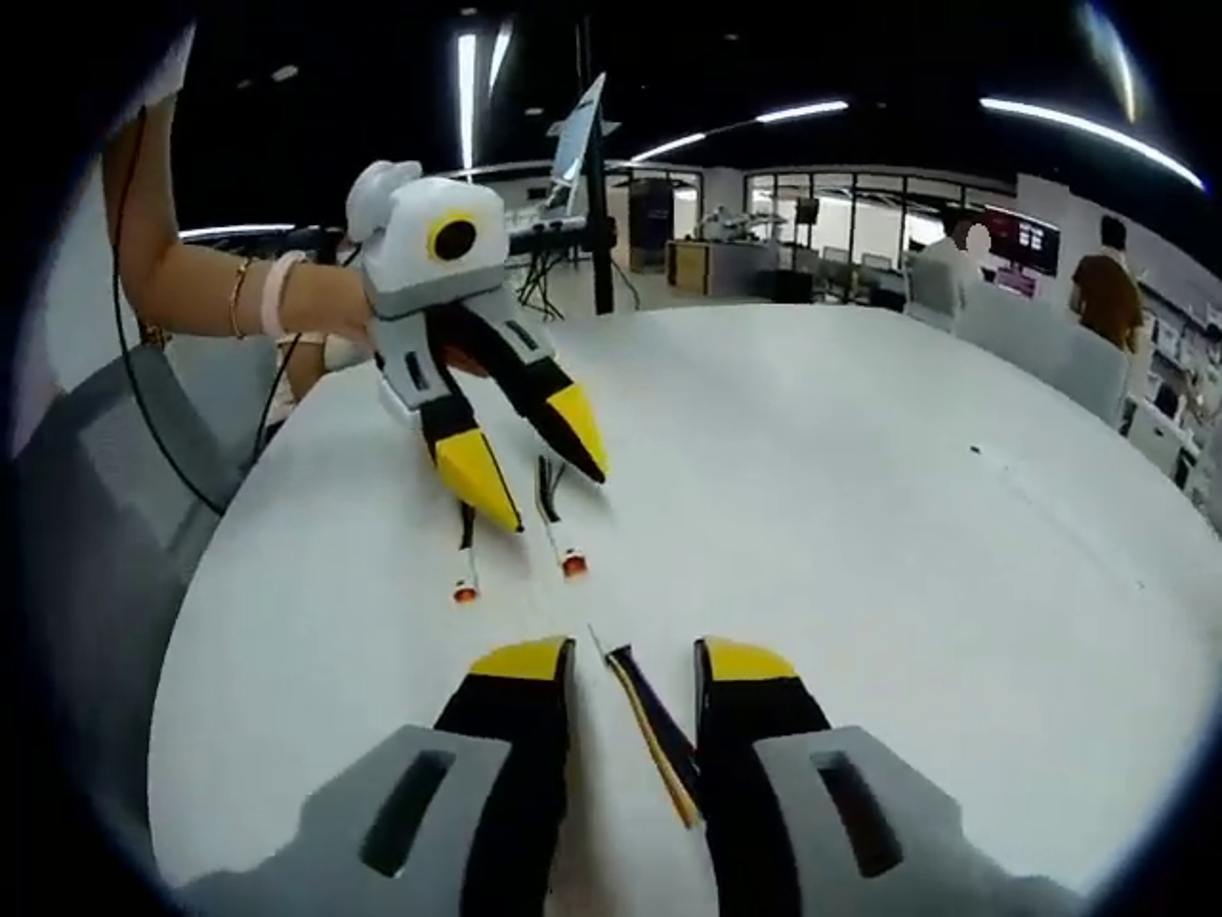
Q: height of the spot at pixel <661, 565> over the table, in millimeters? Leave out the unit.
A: 0
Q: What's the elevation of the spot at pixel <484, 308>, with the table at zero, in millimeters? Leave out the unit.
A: 94
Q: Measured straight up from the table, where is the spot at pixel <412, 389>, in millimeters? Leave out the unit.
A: 70
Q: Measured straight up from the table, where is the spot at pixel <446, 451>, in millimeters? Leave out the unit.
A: 51
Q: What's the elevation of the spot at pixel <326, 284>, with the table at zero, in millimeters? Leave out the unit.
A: 130
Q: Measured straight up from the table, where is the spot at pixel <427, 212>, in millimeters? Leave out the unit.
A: 152
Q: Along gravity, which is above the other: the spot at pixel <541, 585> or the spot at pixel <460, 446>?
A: spot at pixel <460, 446>
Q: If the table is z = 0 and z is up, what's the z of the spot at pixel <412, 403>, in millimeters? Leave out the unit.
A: 66
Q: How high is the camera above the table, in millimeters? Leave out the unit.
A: 131
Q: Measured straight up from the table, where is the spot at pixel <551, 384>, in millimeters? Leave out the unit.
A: 58
